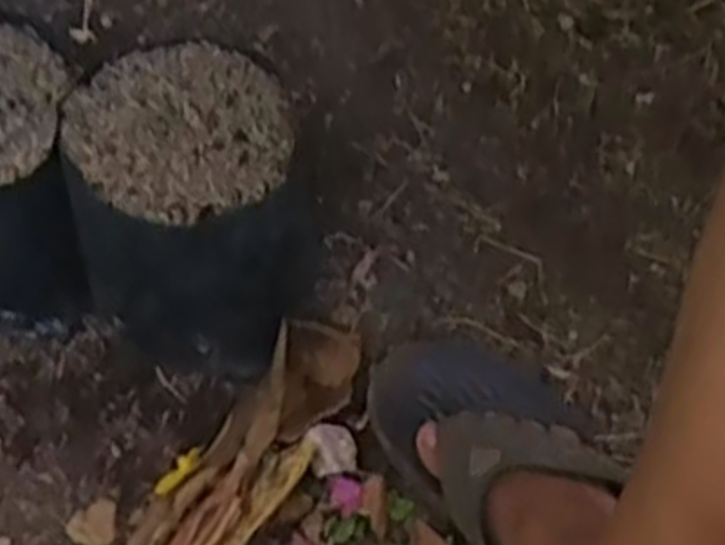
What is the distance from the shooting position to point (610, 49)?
3.029 ft

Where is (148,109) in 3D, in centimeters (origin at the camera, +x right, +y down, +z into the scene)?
(-12.7, -9.7, 67.5)

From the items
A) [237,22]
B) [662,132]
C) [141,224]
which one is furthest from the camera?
[237,22]

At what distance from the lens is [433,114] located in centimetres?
88.6

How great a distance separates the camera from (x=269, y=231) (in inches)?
26.08

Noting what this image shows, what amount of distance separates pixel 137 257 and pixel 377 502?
211 millimetres

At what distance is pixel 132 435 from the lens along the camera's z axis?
2.454 ft

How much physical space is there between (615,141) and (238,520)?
1.342 ft

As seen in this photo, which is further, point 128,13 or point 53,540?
point 128,13

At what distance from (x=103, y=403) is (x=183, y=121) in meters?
0.207

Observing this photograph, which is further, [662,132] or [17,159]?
[662,132]

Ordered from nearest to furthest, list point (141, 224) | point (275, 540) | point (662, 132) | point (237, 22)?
point (141, 224) < point (275, 540) < point (662, 132) < point (237, 22)

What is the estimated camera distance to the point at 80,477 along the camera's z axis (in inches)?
28.86

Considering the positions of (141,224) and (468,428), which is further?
(468,428)

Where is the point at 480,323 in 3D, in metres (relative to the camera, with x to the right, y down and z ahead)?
(0.080, 0.035, 0.776)

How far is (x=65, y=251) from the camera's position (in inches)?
27.22

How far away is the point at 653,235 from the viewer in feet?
2.657

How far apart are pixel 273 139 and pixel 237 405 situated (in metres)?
0.189

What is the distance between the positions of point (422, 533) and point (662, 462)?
0.253 metres

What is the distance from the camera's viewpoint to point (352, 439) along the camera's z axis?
721 mm

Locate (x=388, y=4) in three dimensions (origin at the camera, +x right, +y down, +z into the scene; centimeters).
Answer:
(2.2, -22.4, 95.0)

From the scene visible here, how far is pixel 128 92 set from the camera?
2.228 ft

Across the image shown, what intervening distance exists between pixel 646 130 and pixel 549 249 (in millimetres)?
137
